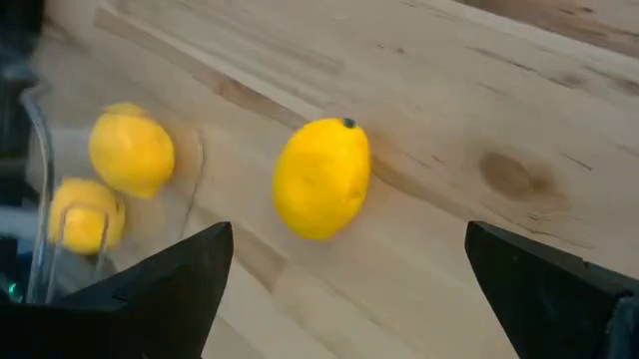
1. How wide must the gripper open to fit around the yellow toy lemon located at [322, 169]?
0.048m.
